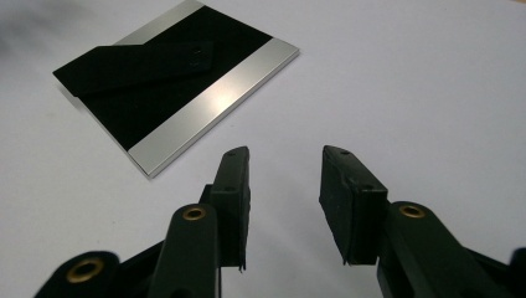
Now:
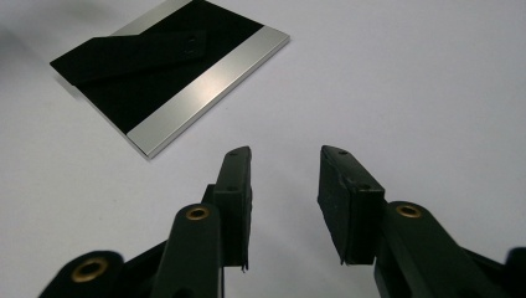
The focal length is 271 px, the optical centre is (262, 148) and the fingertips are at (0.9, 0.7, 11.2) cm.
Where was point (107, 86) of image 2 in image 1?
[110, 98]
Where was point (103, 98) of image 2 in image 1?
[106, 111]
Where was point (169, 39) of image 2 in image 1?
[174, 50]
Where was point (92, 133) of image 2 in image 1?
[93, 148]
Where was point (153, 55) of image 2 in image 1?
[157, 67]
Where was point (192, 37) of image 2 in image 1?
[199, 49]
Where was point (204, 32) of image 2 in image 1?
[210, 44]
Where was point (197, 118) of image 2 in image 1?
[201, 136]
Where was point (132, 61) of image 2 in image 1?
[136, 73]
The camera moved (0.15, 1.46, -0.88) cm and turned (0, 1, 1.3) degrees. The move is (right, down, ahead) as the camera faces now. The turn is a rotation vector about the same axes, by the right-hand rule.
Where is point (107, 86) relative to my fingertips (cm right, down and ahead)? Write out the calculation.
In image 1: (110, 98)
Lens distortion: small
Corrected for the turn = (110, 98) rotated by (0, -1, -1.3) degrees = (103, 101)
Shift in y = 101 - 86 = 15 px
Pixels from centre = 101 - 148 = -47 px
Depth = (focal length · move down - pixels from centre · move ahead) / shift = (271 · 1.46 - (-47) · (-0.88)) / 15 = (395.66 - 41.36) / 15 = 354.3 / 15 = 23.6 cm
Right of the camera ≈ -13.6 cm
Down from the camera ≈ -5.5 cm
From the fingertips = (right, down, depth) - fingertips = (-13.6, -5.5, 23.6) - (0.9, 0.7, 11.2) = (-14.5, -6.2, 12.4) cm
Between the fingers? no
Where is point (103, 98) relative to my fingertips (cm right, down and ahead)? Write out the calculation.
In image 1: (106, 111)
Lens distortion: small
Corrected for the turn = (106, 111) rotated by (0, -1, -1.3) degrees = (99, 114)
Shift in y = 114 - 98 = 16 px
Pixels from centre = 114 - 148 = -34 px
Depth = (focal length · move down - pixels from centre · move ahead) / shift = (271 · 1.46 - (-34) · (-0.88)) / 16 = (395.66 - 29.92) / 16 = 365.74 / 16 = 22.9 cm
Right of the camera ≈ -13.6 cm
Down from the camera ≈ -4.3 cm
From the fingertips = (right, down, depth) - fingertips = (-13.6, -4.3, 22.9) - (0.9, 0.7, 11.2) = (-14.5, -5.0, 11.7) cm
Between the fingers? no
